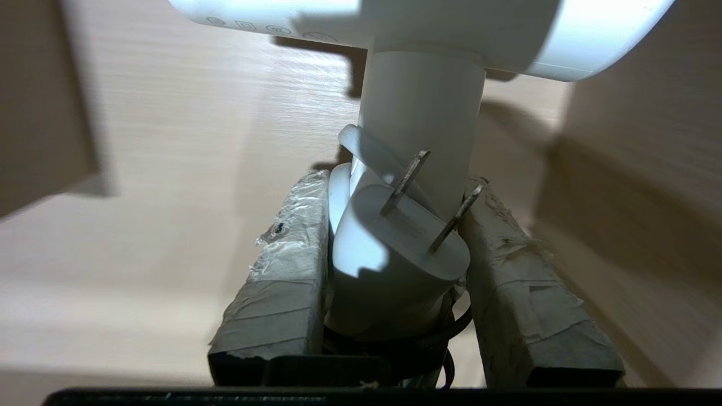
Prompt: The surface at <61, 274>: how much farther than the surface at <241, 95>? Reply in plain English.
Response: Taking the surface at <241, 95> as the reference, the surface at <61, 274> is farther away by 41 millimeters.

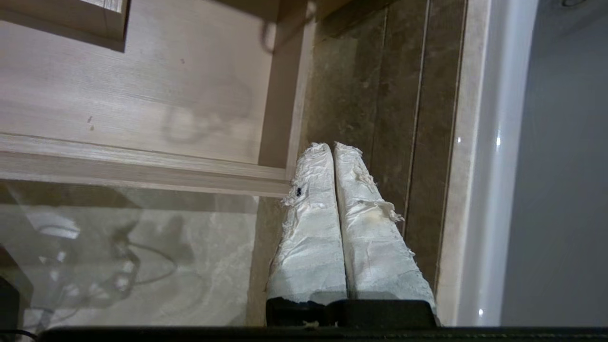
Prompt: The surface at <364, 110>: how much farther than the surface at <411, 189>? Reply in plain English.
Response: Taking the surface at <411, 189> as the reference, the surface at <364, 110> is farther away by 100 millimeters.

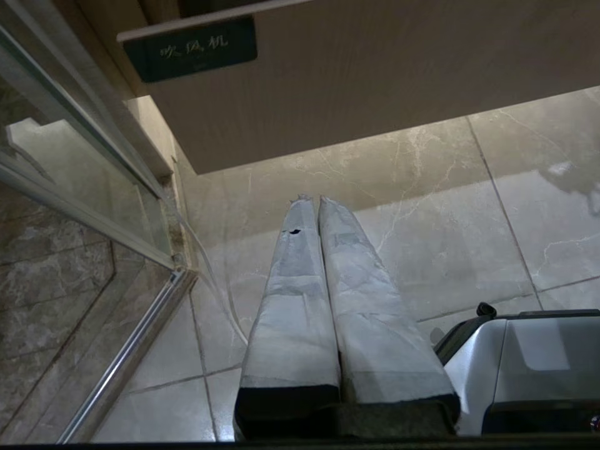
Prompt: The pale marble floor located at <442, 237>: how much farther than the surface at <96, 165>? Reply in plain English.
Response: Taking the surface at <96, 165> as the reference, the pale marble floor located at <442, 237> is farther away by 288 millimeters.

